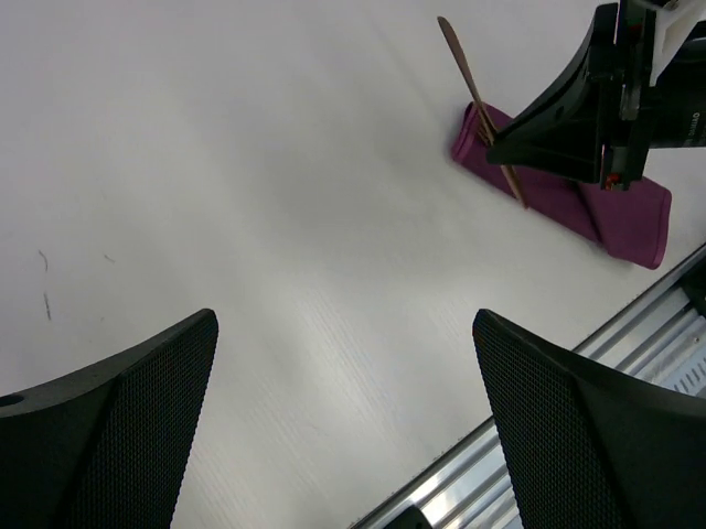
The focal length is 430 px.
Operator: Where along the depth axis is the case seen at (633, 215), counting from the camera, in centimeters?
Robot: 48.6
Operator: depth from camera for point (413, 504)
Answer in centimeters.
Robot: 42.3
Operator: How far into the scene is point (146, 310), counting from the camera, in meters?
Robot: 0.395
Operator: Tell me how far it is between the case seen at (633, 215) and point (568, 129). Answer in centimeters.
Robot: 28.3
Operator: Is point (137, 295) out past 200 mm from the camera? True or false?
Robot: True.
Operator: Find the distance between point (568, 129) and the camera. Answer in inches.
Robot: 10.7
